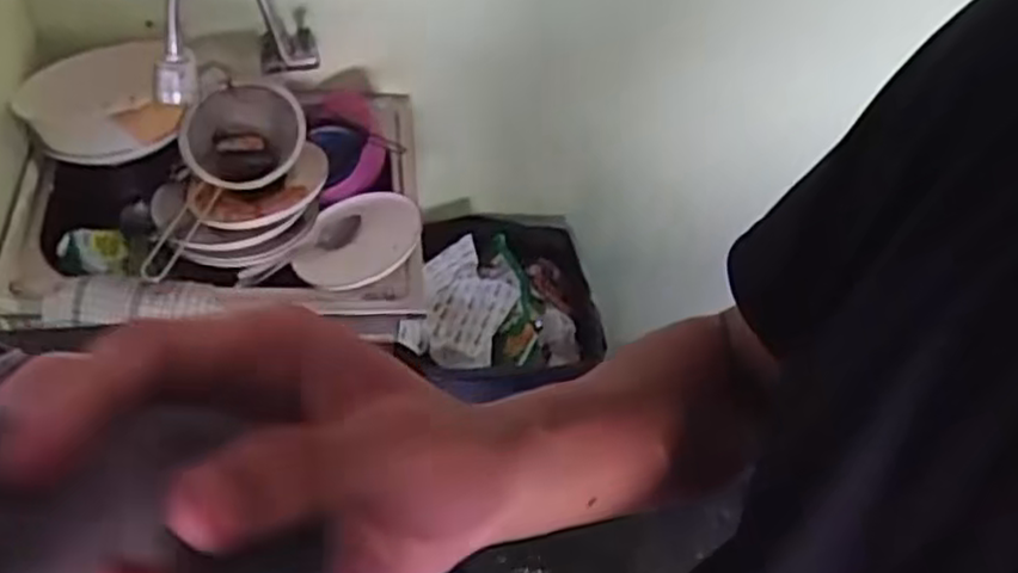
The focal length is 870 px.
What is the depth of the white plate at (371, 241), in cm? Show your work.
Opposite edges: (292, 267), (420, 213)
True size: about 18.0 cm
Size in pixels = sqrt((420 - 292)^2 + (267 - 213)^2) = 139 px
Distance from the camera = focal length * true size / size in pixels = 870 * 18.0 / 139 = 112.7 cm
